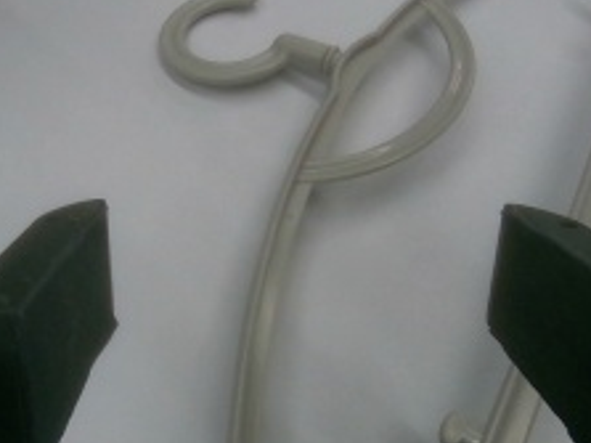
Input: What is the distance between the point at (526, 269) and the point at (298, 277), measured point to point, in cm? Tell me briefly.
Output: Somewhere around 11.3 centimetres.
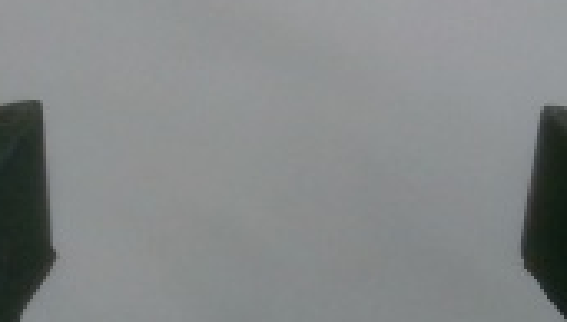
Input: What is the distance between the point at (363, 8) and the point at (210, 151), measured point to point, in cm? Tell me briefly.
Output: Somewhere around 10.0 centimetres.
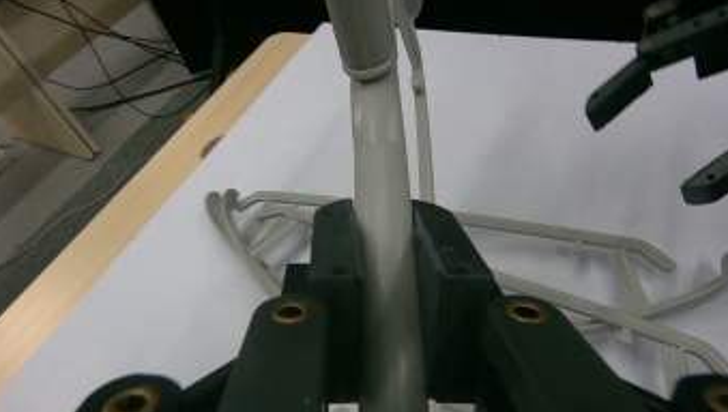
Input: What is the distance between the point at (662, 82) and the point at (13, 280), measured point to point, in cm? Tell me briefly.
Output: Somewhere around 161.6 centimetres.
